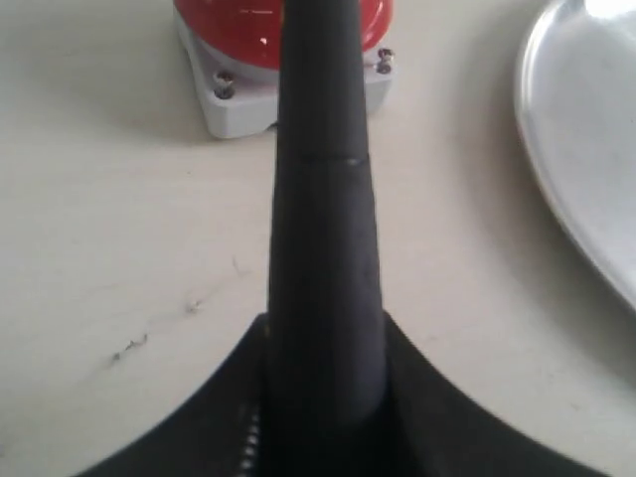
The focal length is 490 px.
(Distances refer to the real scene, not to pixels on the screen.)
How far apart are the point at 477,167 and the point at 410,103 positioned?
45 mm

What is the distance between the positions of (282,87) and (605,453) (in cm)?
17.2

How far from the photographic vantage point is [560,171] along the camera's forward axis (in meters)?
0.228

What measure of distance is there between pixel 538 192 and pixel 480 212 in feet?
0.103

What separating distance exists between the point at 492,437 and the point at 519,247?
0.159 metres

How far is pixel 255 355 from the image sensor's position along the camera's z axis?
0.089 metres

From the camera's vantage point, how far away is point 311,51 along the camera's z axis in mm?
96

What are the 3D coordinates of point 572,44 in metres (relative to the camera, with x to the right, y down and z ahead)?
(0.138, -0.093, 0.266)

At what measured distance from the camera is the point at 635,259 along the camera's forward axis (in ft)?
0.691

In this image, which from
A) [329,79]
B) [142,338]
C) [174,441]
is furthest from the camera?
[142,338]

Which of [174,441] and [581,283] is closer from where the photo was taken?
[174,441]

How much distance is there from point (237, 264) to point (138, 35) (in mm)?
131

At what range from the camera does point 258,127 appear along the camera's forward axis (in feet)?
0.691

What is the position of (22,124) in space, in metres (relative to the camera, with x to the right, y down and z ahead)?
(-0.125, -0.039, 0.210)

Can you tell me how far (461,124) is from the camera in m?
0.237

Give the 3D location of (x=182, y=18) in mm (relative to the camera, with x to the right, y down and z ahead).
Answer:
(-52, -77, 192)

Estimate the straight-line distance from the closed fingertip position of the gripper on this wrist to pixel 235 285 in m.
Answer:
0.075

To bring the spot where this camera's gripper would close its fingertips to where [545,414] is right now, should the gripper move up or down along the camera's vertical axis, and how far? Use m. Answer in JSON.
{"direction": "down", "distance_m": 0.039}

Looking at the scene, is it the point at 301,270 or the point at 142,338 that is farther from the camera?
the point at 142,338

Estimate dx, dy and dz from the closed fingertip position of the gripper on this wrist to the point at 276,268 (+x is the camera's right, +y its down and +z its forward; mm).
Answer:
(-9, -23, -35)

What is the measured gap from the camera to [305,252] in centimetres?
8.2

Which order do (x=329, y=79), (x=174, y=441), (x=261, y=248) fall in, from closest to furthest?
(x=174, y=441), (x=329, y=79), (x=261, y=248)

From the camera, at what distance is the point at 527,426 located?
0.175 meters

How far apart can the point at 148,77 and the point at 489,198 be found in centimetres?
16.6

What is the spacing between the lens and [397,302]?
0.626 feet

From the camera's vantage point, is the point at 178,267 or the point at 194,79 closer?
the point at 178,267

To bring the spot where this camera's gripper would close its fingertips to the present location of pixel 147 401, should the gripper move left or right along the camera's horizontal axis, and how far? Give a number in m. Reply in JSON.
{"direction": "left", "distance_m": 0.058}
